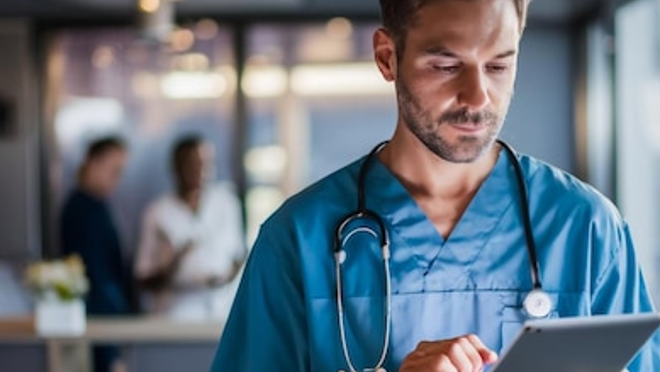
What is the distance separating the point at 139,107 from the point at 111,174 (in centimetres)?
160

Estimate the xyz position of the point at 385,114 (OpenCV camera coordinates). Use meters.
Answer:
(0.31, -0.40, 6.85)

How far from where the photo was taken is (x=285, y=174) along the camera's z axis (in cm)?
684

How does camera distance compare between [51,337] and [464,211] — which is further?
[51,337]

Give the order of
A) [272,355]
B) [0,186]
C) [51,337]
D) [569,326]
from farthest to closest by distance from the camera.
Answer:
[0,186] → [51,337] → [272,355] → [569,326]

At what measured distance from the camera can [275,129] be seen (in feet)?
22.5

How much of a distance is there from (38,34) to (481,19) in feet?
19.2

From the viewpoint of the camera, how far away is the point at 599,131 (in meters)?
5.45

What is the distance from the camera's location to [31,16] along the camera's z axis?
22.0ft

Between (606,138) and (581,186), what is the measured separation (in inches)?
149

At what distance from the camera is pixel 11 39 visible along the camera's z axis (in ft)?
22.2

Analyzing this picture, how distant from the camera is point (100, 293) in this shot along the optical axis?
5.28 metres

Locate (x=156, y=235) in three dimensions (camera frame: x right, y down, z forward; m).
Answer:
(-0.69, 0.20, 4.89)

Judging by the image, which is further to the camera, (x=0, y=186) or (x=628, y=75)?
(x=0, y=186)

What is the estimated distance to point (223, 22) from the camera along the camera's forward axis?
6822 millimetres

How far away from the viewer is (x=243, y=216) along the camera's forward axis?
6.71 metres

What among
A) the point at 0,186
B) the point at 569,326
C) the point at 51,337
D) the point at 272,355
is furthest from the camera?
the point at 0,186

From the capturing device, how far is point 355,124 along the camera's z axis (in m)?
6.83

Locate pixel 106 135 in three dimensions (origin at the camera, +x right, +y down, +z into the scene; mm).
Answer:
(-1261, -286, 6918)

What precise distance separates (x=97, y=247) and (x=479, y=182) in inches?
158

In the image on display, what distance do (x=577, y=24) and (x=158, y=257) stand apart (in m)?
2.42

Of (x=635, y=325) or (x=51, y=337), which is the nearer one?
(x=635, y=325)

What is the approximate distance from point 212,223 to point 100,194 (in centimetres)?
67
